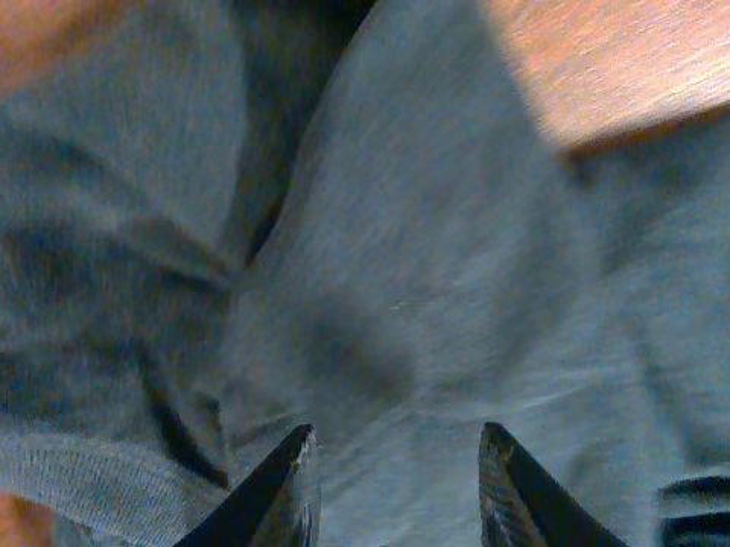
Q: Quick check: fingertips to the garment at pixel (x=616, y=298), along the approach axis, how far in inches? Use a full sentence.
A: In the gripper's forward direction, the gap from the tips to the garment at pixel (x=616, y=298) measures 2.2 inches.
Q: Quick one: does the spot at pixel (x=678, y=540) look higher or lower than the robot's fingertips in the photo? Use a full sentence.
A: In the photo, the spot at pixel (x=678, y=540) appears lower than the robot's fingertips.
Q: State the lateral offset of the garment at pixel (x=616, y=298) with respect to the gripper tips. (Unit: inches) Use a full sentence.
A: The left/right gap between the gripper fingers and the garment at pixel (x=616, y=298) measures 2.5 inches to the right.
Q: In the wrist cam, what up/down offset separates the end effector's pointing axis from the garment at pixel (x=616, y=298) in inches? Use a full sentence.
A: For the arm to point straight at the garment at pixel (x=616, y=298), its up/down shift in the gripper's own frame is 0.1 inches up.
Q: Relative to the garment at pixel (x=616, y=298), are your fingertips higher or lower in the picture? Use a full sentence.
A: The fingertips are lower in the picture.
